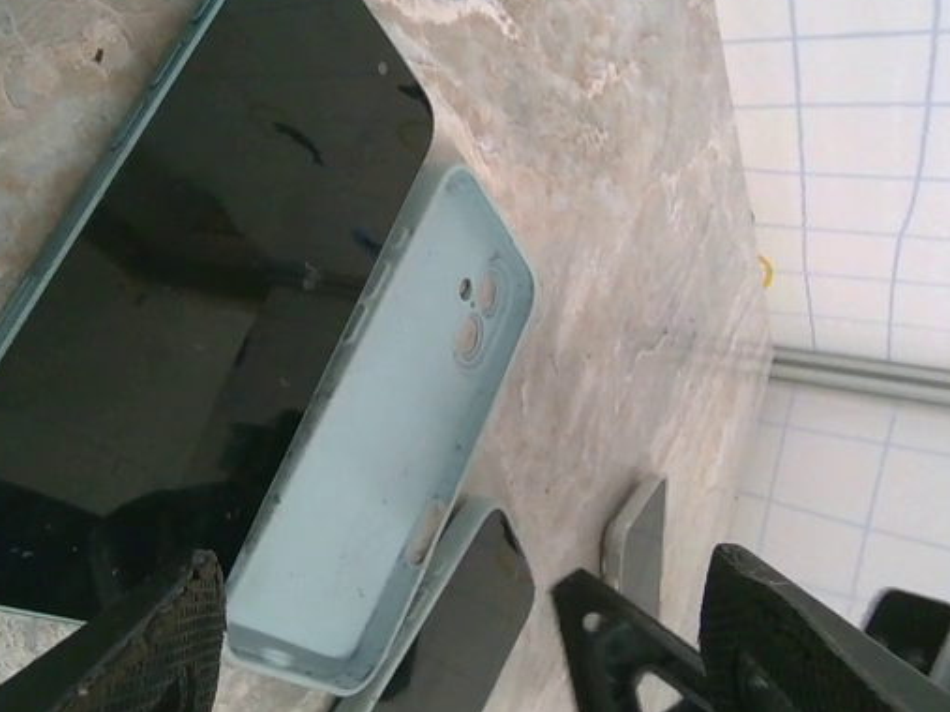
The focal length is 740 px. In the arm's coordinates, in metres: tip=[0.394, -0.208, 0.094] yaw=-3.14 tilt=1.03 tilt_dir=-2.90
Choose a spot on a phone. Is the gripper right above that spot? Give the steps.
Phone: pixel (115, 430)
Going straight down, the gripper lands at: (105, 454)
Offset right in the picture ≈ 0.002 m
Offset up in the picture ≈ 0.004 m
Picture right, in the arm's axes = (cos(yaw), sin(yaw)) = (cos(-3.14), sin(-3.14)) = (-1.000, -0.002)
Picture up, in the arm's axes = (-sin(yaw), cos(yaw)) = (0.002, -1.000)
Move = offset right × picture right + offset up × picture up = 0.002 × (-1.000, -0.002) + 0.004 × (0.002, -1.000) = (-0.002, -0.004) m
Target = tip + move = (0.394, -0.208) + (-0.002, -0.004) = (0.392, -0.212) m
Distance to move = √((-0.002)² + (-0.004)²) = 0.004 m
Lined up (within 0.02 m)? 0.004 < 0.02, so yes
